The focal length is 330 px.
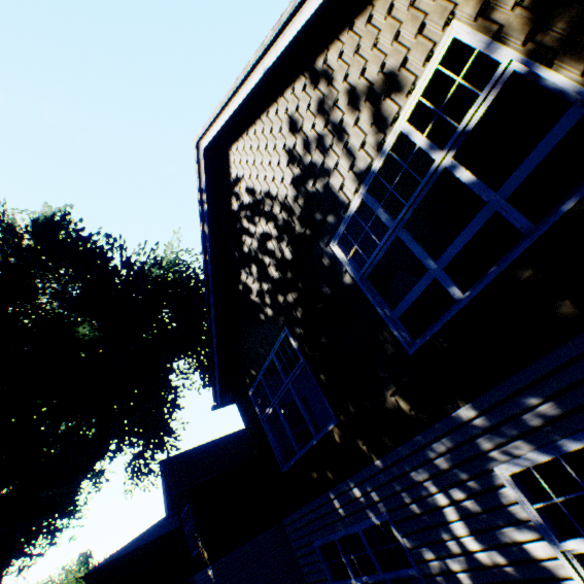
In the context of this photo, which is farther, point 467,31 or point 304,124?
point 304,124

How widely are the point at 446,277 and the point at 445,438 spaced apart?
1.91 metres

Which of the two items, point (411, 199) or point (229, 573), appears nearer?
point (411, 199)

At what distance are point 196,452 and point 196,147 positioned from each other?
17063mm

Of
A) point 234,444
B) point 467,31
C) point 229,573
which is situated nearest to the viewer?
point 467,31

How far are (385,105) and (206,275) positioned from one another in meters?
6.03

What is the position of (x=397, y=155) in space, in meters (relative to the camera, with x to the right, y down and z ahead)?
(3.31, -4.28, 10.31)

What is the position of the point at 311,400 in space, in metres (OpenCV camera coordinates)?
(0.62, 3.34, 10.04)

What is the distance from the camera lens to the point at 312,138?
521 centimetres

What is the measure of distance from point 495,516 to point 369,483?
6.55ft

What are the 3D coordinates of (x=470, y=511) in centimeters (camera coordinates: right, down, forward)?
(205, 252, 363)

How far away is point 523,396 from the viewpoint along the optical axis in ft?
9.96

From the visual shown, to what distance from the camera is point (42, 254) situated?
2192 centimetres

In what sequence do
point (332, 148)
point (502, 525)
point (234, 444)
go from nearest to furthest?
point (502, 525) → point (332, 148) → point (234, 444)

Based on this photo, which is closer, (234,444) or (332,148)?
(332,148)

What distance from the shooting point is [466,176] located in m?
3.32

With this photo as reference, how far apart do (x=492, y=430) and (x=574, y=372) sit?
103 cm

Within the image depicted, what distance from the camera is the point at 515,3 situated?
2.78 m

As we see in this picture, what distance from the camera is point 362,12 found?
414cm

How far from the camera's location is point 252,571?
1463 cm

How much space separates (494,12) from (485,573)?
18.7ft

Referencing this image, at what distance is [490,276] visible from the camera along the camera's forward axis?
316 centimetres

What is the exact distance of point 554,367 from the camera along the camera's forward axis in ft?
9.19
